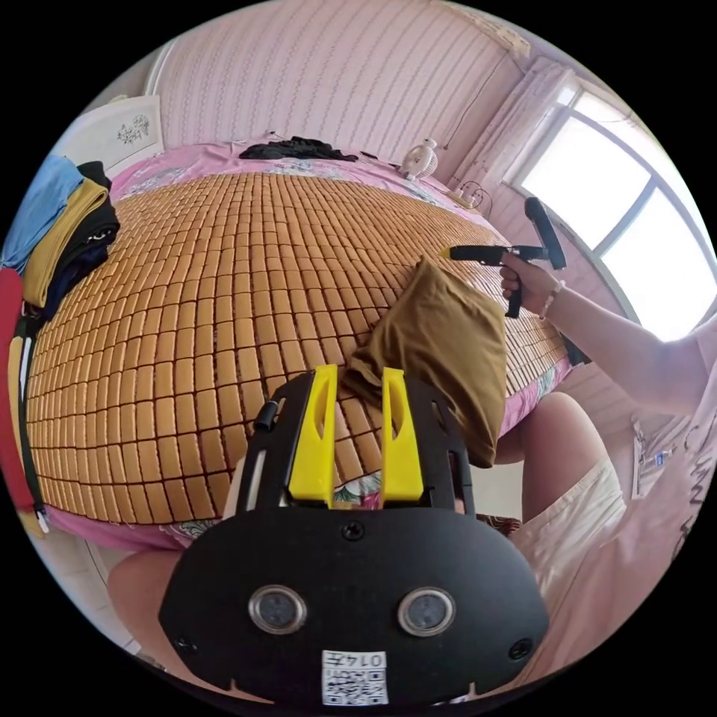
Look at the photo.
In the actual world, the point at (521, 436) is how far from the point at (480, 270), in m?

0.548 meters.

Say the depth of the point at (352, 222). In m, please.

0.478 meters.

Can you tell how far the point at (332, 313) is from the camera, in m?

0.306 meters.

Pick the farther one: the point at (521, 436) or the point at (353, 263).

The point at (521, 436).

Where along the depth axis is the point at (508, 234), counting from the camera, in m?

1.539 meters.

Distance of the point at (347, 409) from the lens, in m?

0.248 meters.

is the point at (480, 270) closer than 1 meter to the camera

Yes.

